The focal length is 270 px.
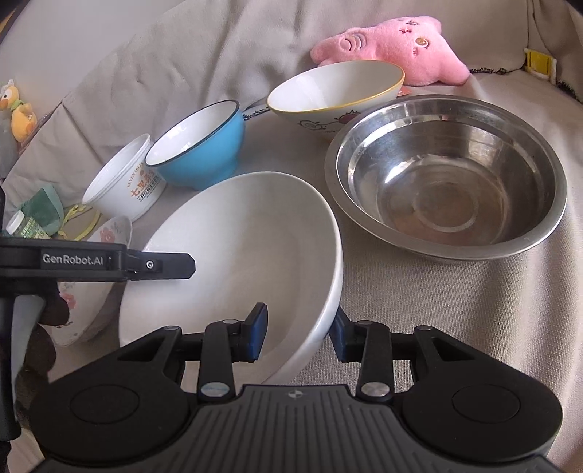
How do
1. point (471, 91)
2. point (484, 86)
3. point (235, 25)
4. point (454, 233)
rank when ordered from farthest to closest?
point (235, 25)
point (484, 86)
point (471, 91)
point (454, 233)

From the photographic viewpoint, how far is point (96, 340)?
0.24 m

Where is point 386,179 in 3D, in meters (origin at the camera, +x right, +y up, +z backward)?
(0.078, 0.057, -0.221)

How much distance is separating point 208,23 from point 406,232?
47.8cm

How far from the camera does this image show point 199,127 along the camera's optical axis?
1.139ft

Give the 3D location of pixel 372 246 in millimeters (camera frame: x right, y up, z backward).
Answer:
(57, 0, -197)

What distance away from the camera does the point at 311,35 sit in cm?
36.9

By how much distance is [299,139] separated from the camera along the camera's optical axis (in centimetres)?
32.0

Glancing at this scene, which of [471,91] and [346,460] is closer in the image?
[346,460]

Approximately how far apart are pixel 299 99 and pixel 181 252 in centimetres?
23.2

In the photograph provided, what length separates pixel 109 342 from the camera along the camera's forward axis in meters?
0.23

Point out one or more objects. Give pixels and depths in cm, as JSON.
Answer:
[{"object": "pink plush toy", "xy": [394, 51], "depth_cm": 30.4}, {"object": "steel bowl", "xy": [448, 178], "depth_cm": 20.2}]

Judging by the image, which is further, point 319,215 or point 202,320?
point 202,320

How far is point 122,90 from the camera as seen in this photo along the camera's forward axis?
0.41 metres

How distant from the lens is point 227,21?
34.4 centimetres

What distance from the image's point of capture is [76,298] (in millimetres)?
288

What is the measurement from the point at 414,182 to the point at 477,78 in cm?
31.1

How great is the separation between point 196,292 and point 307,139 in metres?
0.22
